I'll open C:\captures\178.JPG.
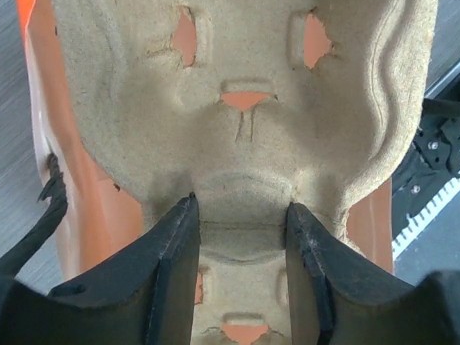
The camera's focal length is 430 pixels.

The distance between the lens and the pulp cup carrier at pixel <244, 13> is 145 millimeters.
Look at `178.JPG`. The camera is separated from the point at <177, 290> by 102 millimeters.
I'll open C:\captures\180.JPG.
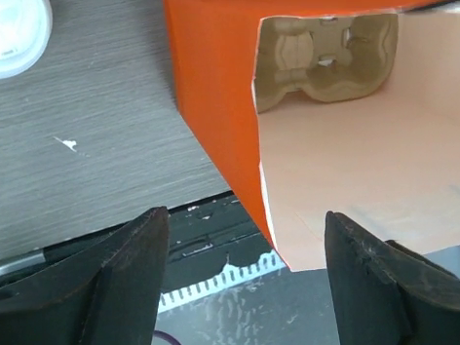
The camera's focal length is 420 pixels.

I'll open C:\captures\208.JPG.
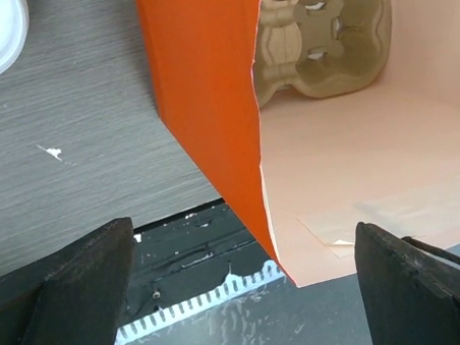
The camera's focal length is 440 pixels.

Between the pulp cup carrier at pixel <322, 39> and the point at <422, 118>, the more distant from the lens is the pulp cup carrier at pixel <322, 39>.
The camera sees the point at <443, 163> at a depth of 255 millimeters.
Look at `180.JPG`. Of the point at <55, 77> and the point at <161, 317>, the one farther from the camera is the point at <161, 317>.
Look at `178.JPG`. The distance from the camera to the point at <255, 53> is 151 millimeters.
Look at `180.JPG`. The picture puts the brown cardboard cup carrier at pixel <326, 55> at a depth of 409 millimeters.
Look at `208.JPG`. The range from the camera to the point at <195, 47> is 213 millimeters.
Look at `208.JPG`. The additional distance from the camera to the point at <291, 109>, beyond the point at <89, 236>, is 271 millimeters.
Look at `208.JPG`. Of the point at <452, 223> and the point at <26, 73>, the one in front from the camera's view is the point at <452, 223>.
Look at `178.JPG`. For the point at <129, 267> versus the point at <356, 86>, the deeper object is the point at <356, 86>.
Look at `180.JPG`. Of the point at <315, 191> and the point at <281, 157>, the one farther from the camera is the point at <281, 157>.
